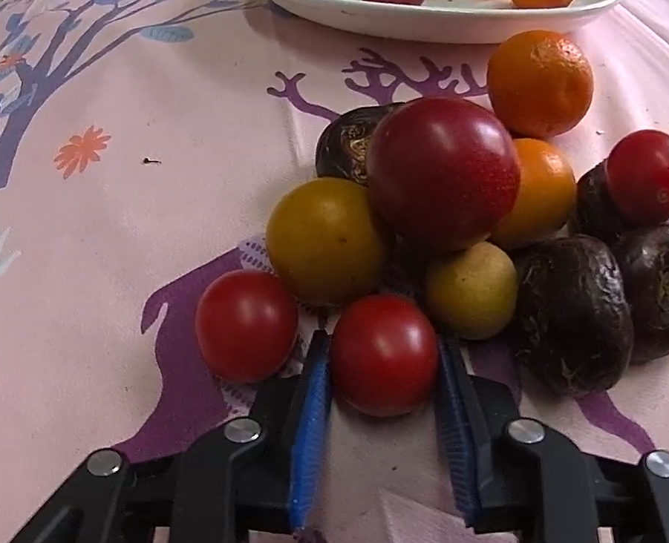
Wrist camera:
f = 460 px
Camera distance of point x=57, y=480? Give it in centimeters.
Roughly 11.5 centimeters from the viewpoint.
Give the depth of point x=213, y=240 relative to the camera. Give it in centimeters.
Estimated at 15.9 centimeters.
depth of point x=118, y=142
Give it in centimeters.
Its depth is about 19.4 centimeters.
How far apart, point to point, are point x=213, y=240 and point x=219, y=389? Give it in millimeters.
Close to 55 millimeters.
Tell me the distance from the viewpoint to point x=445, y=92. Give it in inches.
About 7.5 inches.
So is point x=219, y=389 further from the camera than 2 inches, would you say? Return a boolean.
True
